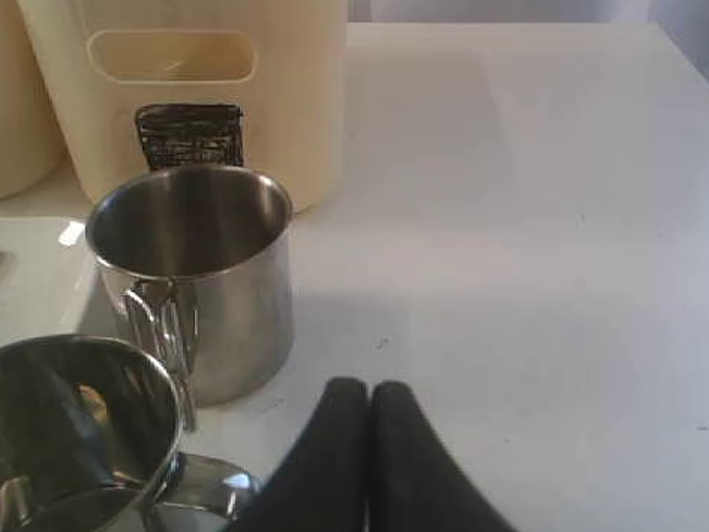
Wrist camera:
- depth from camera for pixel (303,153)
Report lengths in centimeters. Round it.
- 46 centimeters
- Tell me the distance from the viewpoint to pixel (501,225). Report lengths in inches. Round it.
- 19 inches
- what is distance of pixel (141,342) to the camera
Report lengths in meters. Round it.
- 0.33 meters
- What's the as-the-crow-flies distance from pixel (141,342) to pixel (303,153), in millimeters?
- 183 millimeters
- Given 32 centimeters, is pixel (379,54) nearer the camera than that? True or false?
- false
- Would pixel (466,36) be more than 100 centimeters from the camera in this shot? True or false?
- false
